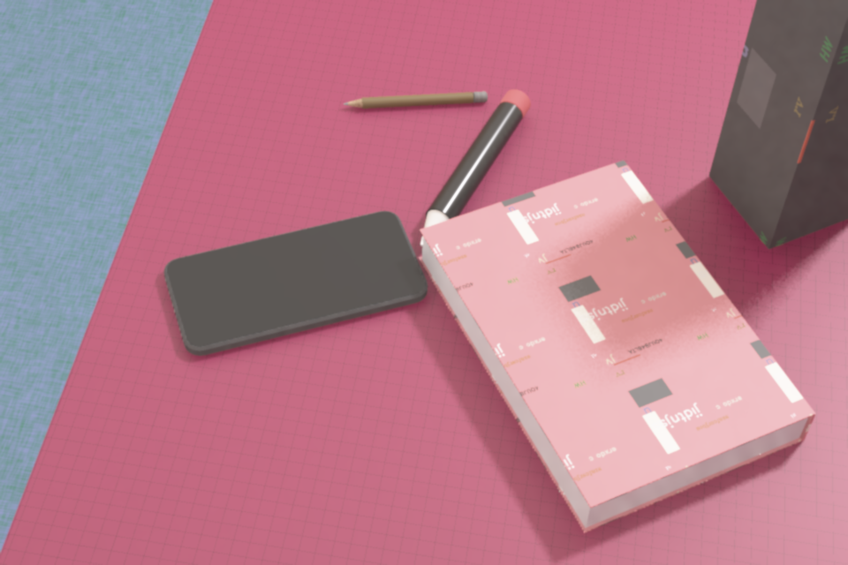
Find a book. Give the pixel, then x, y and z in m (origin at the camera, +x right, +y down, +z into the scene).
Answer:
(611,343), at (0.108, 0.035, 0.839)

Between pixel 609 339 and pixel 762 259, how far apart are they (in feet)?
0.459

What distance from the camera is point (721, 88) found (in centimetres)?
101.4

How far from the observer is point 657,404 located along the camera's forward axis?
0.814 meters

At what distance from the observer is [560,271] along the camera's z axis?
87.2cm

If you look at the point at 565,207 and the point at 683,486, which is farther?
the point at 565,207

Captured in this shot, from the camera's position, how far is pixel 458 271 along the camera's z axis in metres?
0.869

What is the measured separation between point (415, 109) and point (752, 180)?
0.232 metres

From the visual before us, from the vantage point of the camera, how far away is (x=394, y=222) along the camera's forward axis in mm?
917

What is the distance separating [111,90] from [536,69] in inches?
42.35

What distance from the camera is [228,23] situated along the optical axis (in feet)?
3.411

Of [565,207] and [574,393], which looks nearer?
[574,393]

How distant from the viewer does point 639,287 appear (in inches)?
34.10

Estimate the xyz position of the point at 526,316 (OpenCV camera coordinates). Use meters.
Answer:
(0.060, 0.020, 0.850)

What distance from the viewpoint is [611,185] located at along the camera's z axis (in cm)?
91.6

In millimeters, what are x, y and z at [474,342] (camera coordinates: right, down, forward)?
(30, 35, 866)

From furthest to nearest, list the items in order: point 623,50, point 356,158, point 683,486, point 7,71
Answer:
1. point 7,71
2. point 623,50
3. point 356,158
4. point 683,486

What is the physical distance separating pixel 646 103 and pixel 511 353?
25.7 cm

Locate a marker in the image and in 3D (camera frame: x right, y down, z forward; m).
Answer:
(479, 158), at (0.036, -0.080, 0.940)
